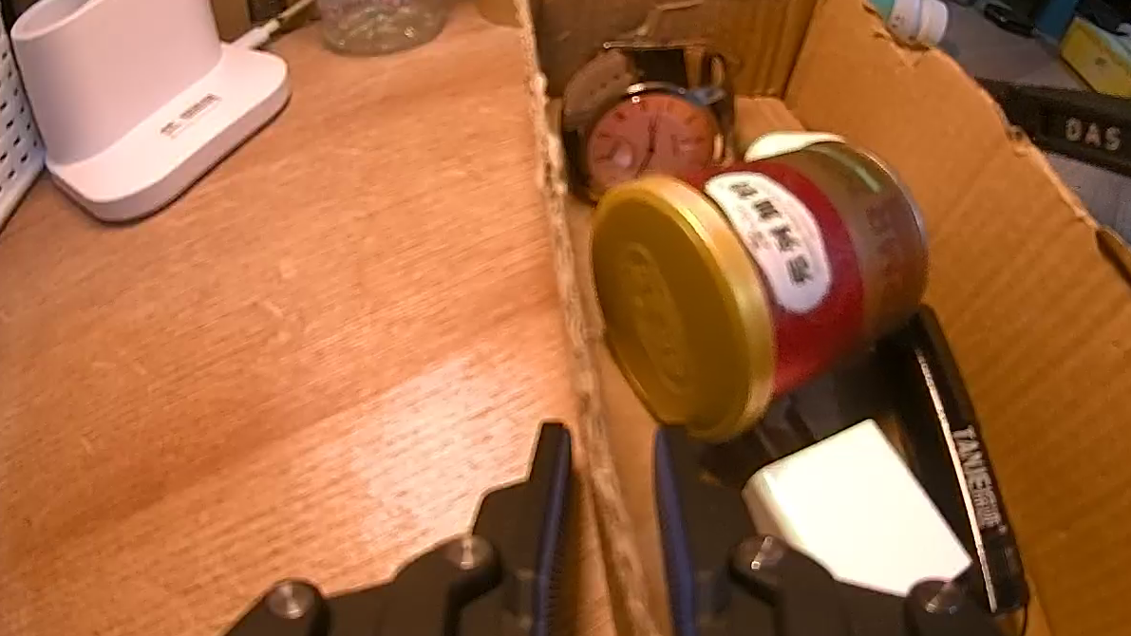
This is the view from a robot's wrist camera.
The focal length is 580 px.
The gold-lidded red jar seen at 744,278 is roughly two inches across.
